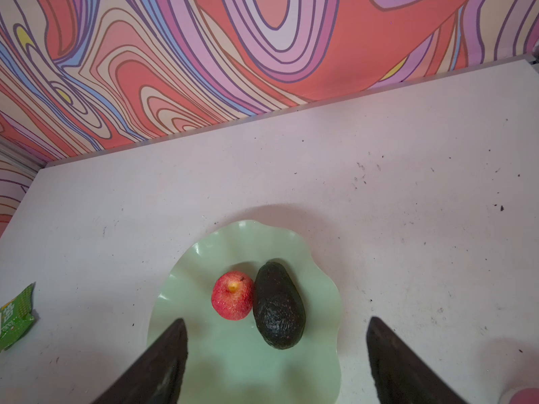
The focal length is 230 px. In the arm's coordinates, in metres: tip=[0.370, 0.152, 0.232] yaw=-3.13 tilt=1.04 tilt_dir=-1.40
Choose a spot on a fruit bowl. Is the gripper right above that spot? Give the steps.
Fruit bowl: pixel (235, 369)
Where the gripper would land: (315, 341)
Error right in the image: about -0.105 m
Error up in the image: about -0.026 m
Image right, in the arm's axes = (cos(yaw), sin(yaw)) = (cos(-3.13), sin(-3.13)) = (-1.000, -0.012)
Image up, in the arm's axes = (-sin(yaw), cos(yaw)) = (0.012, -1.000)
Move = error right * image right + error up * image up = -0.105 * (-1.000, -0.012) + (-0.026) * (0.012, -1.000) = (0.105, 0.027) m
Goal = tip + move = (0.370, 0.152) + (0.105, 0.027) = (0.475, 0.179) m
Length of the move = sqrt(0.105^2 + 0.027^2) = 0.108 m
Lined up (within 0.02 m)? 0.108 >= 0.02, so no
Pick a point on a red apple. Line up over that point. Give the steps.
Red apple: pixel (233, 291)
Where the gripper would land: (315, 341)
Error right in the image: about -0.095 m
Error up in the image: about 0.052 m
Image right, in the arm's axes = (cos(yaw), sin(yaw)) = (cos(-3.13), sin(-3.13)) = (-1.000, -0.012)
Image up, in the arm's axes = (-sin(yaw), cos(yaw)) = (0.012, -1.000)
Move = error right * image right + error up * image up = -0.095 * (-1.000, -0.012) + 0.052 * (0.012, -1.000) = (0.096, -0.051) m
Goal = tip + move = (0.370, 0.152) + (0.096, -0.051) = (0.466, 0.101) m
Length of the move = sqrt(0.096^2 + (-0.051)^2) = 0.109 m
Already lined up (within 0.02 m)? 0.109 >= 0.02, so no
